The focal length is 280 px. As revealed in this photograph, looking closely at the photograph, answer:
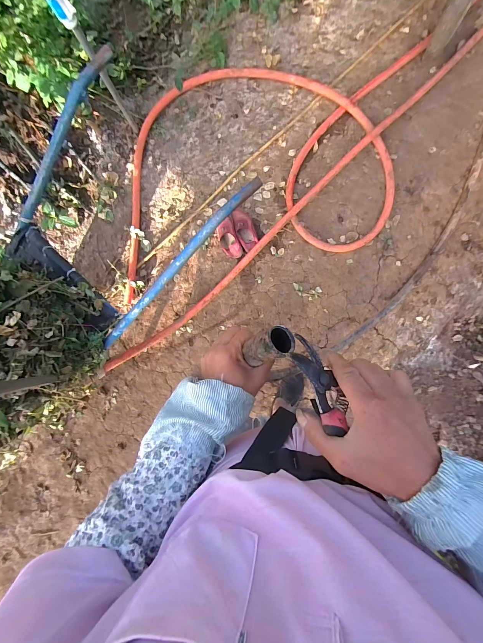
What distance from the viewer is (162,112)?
132.1cm

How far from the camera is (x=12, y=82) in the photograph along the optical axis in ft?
3.165

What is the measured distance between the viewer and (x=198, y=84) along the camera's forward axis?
132.9cm

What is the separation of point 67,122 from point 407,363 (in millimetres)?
1493

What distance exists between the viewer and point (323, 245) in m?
1.217

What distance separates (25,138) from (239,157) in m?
0.875

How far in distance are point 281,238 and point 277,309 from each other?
320 mm

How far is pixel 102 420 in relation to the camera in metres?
1.283

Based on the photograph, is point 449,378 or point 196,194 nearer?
point 449,378

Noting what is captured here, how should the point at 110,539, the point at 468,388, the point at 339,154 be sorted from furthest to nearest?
the point at 339,154, the point at 468,388, the point at 110,539

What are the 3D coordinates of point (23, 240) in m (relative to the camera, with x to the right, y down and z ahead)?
(-0.744, -0.276, 0.962)

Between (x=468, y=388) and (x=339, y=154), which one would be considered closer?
(x=468, y=388)

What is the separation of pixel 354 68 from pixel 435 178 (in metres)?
0.623

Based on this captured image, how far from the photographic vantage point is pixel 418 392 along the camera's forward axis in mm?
1126

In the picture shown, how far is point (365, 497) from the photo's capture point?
0.267 m

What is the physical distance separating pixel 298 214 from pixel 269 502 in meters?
1.193

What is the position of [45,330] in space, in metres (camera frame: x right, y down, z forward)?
(-0.552, 0.025, 0.789)

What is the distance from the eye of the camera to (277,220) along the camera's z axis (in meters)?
1.230

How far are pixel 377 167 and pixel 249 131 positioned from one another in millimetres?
592

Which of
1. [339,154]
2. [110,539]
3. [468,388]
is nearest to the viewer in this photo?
[110,539]

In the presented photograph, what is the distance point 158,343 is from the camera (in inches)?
49.44

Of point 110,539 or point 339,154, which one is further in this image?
point 339,154

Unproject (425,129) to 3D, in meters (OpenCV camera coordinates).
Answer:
(0.812, -0.848, 1.233)
